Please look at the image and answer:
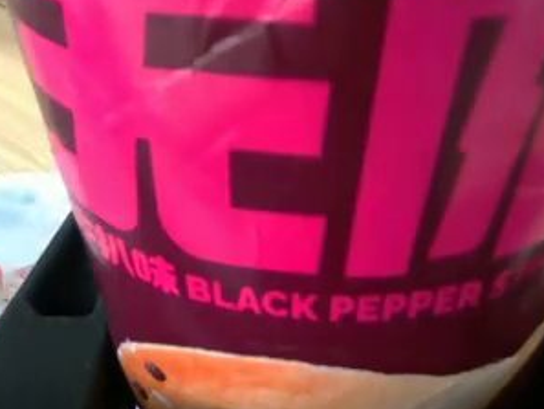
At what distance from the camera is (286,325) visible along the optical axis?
6.3 centimetres

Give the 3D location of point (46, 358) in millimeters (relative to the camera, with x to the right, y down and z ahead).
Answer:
(-28, 19, 77)

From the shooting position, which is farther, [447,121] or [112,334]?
[112,334]

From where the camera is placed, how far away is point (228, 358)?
0.07 meters

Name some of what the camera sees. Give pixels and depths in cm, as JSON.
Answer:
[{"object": "canister", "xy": [359, 142], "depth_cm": 5.1}]

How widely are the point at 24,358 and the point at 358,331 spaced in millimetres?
43

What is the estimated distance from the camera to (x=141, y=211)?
6.0cm

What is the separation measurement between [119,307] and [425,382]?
0.04 meters

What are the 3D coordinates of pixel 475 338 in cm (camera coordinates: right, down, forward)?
(2.2, 1.5, 6.7)

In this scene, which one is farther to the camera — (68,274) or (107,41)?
(68,274)

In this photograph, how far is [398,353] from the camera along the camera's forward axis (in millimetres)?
65

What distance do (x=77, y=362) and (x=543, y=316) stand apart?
5.7cm

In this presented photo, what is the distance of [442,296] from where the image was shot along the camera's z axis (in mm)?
62

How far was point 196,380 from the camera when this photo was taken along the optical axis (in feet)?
0.23

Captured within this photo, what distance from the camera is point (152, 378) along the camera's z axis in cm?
7.6

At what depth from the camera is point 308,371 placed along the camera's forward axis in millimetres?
67

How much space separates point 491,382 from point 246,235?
1.48 inches
